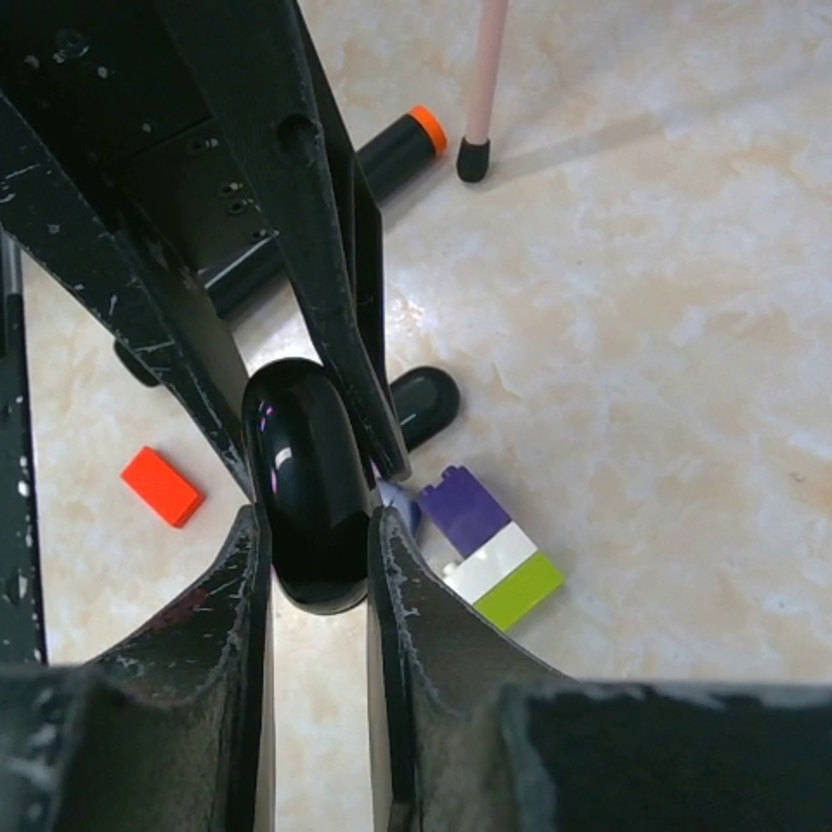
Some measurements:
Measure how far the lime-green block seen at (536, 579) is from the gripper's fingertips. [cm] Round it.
25 centimetres.
